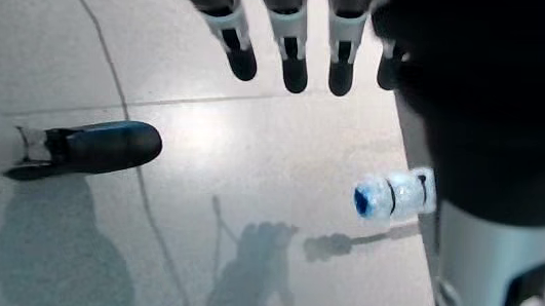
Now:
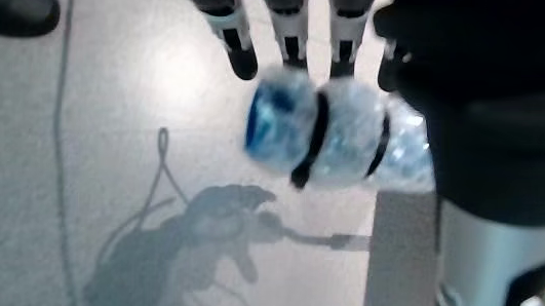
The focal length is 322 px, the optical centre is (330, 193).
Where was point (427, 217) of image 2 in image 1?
hidden
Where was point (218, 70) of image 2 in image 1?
[270, 137]
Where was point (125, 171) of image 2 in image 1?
[236, 229]
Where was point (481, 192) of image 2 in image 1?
on the gripper
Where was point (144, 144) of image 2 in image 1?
[241, 206]
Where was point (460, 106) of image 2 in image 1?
on the gripper
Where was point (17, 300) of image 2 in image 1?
out of view
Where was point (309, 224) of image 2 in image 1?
[368, 226]
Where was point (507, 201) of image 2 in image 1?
on the gripper
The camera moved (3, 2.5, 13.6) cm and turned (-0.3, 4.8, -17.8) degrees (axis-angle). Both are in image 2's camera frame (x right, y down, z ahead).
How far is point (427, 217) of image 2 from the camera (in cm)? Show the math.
Same point in image 1: hidden, so can't triangulate
Depth ≈ 56.4 cm
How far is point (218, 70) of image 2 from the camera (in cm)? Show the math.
Same point in image 1: (270, 137)
Lens distortion: small
With the camera's turn undone = (270, 137) rotated by (0.3, -4.8, 17.8) degrees = (263, 114)
Shift in x = 263 − 218 = 45 px
Pixels from centre = 263 − 330 = -67 px
Depth = (focal length × move right − pixels from centre × move ahead) ÷ shift = (322 × 3 − (-67) × 13.6) ÷ 45 = (966 − (-911.2)) ÷ 45 = 1877.2 ÷ 45 = 41.7 cm
